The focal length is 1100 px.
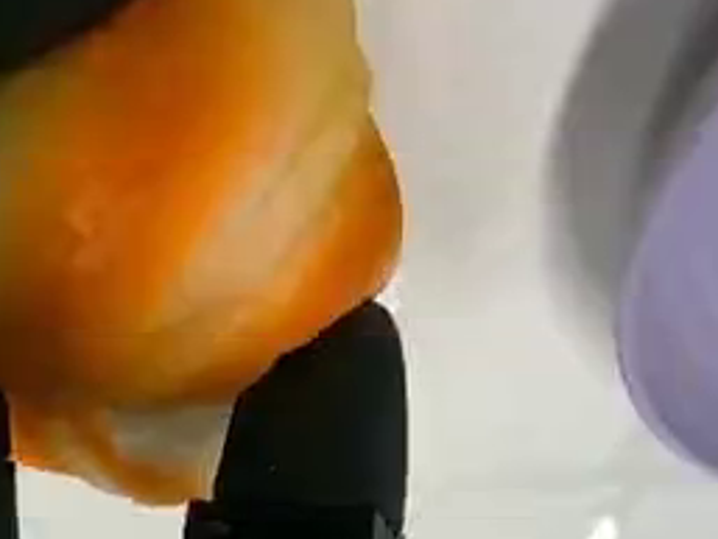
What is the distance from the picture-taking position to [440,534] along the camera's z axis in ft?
1.01

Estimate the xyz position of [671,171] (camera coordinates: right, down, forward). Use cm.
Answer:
(4.7, -1.4, 17.7)

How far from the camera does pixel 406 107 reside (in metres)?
0.18

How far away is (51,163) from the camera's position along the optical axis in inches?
4.25

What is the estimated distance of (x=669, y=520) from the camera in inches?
12.16

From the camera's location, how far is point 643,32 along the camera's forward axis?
0.18 metres

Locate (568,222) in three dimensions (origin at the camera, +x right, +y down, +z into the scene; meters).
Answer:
(0.038, -0.008, 0.209)

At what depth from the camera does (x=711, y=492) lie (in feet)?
0.97

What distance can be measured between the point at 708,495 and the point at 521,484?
5.1cm

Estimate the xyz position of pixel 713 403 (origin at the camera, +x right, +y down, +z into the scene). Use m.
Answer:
(0.071, 0.028, 0.229)

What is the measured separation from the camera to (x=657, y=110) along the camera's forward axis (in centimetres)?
19.0

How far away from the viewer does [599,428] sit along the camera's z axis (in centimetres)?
26.8

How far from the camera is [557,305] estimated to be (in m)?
0.23

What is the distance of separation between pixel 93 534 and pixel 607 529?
0.14m

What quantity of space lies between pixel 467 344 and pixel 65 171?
14.1cm

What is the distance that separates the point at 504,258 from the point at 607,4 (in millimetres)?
56

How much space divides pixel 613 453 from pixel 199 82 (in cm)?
19.5
